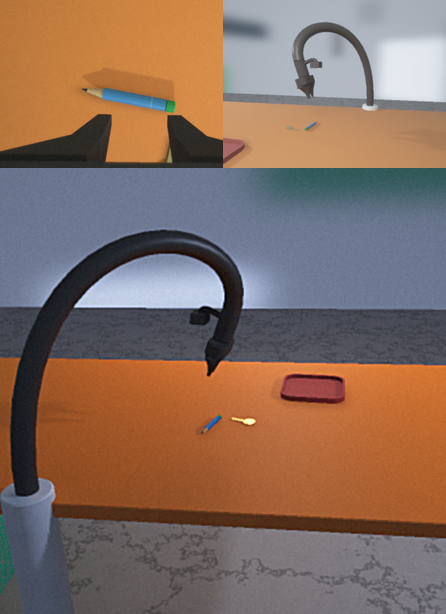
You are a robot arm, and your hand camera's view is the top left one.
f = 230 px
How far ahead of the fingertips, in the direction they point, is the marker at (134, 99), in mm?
103 mm

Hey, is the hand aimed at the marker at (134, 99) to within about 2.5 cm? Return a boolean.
false

